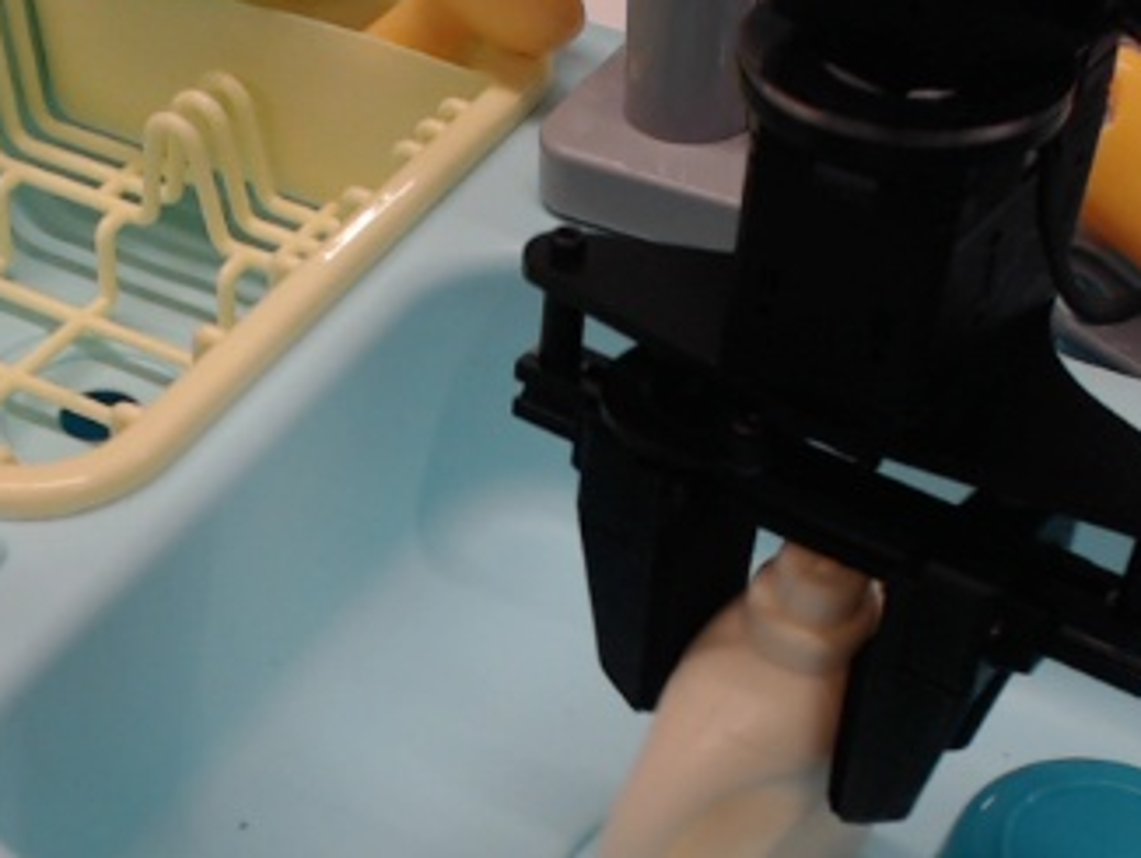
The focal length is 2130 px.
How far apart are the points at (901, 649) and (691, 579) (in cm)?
4.6
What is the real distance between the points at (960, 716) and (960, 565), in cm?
2.2
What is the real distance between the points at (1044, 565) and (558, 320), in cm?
7.7
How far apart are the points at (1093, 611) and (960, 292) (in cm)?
4.6
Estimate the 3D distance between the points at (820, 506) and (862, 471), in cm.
0.8
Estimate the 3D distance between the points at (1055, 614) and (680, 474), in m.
0.054
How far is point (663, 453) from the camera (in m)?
0.294
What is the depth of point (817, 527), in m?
0.293
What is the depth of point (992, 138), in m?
0.237
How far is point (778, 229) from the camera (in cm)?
26.1
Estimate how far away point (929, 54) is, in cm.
23.4
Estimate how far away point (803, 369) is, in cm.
27.1
